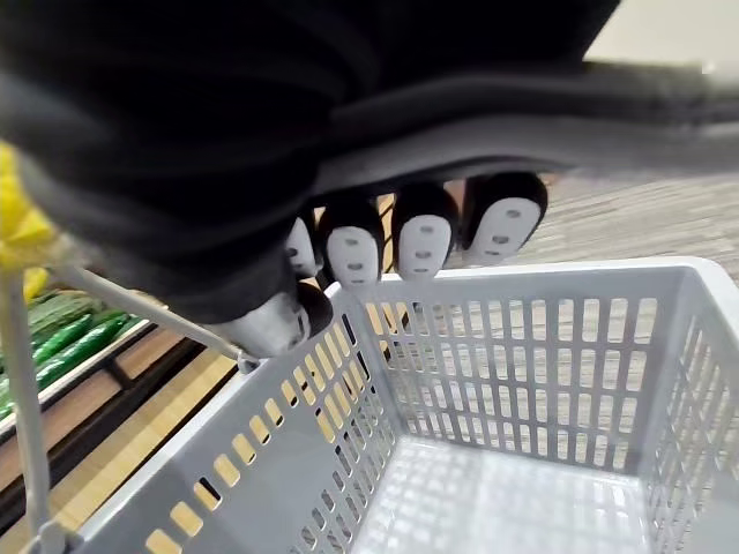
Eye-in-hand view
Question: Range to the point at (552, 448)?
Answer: approx. 31.0 centimeters

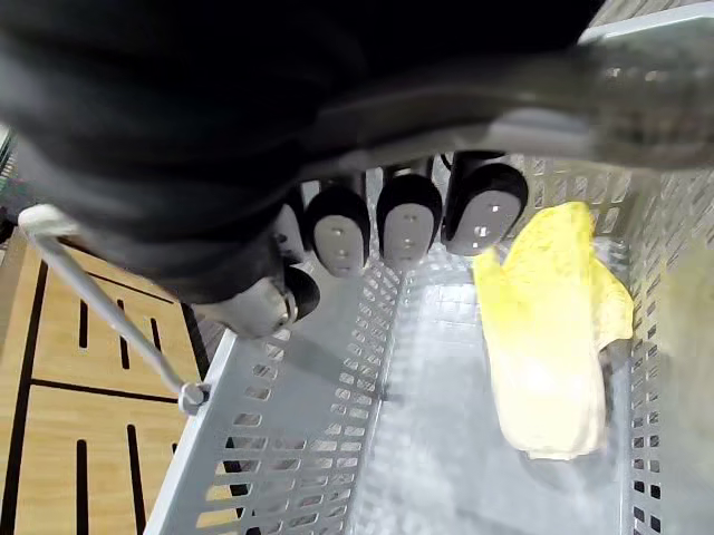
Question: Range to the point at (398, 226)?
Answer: approx. 9.0 centimeters

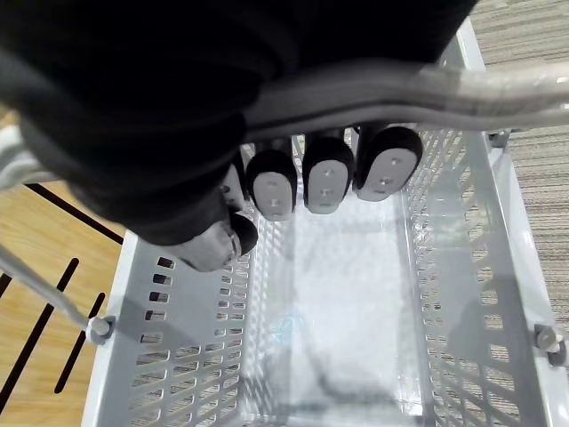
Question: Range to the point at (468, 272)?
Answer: approx. 16.2 centimeters

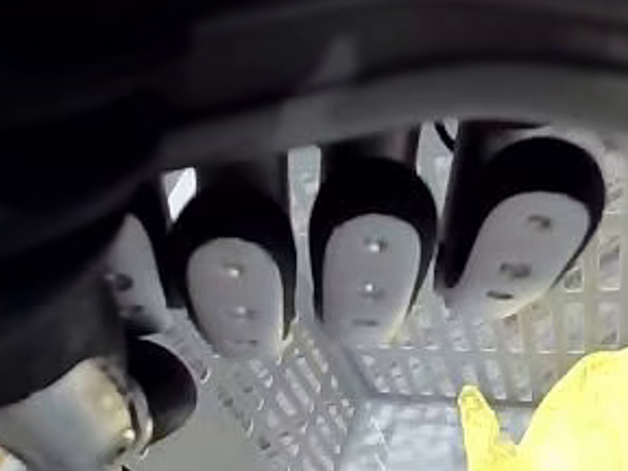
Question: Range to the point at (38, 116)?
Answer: approx. 5.6 centimeters

